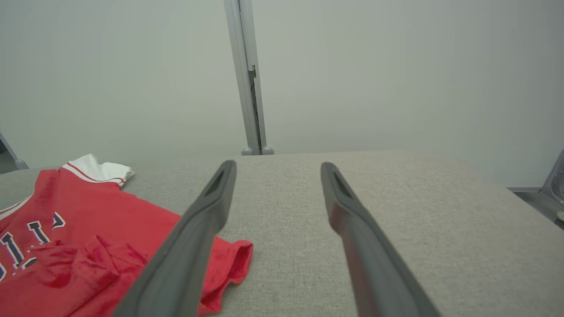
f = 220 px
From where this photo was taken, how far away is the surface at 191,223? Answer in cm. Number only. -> 7.2
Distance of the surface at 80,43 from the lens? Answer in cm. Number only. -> 59.6
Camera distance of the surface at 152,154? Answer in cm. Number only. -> 76.1
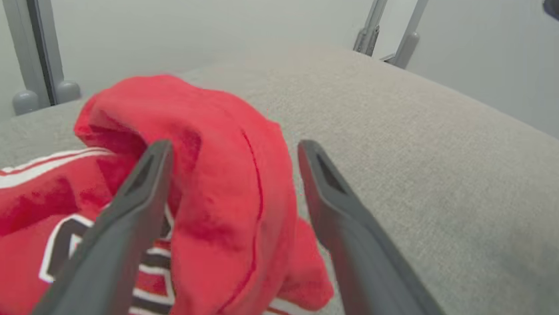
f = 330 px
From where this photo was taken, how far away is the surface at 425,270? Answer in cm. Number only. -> 21.8
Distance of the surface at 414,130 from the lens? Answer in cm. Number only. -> 34.7
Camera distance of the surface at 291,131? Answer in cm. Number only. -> 29.5
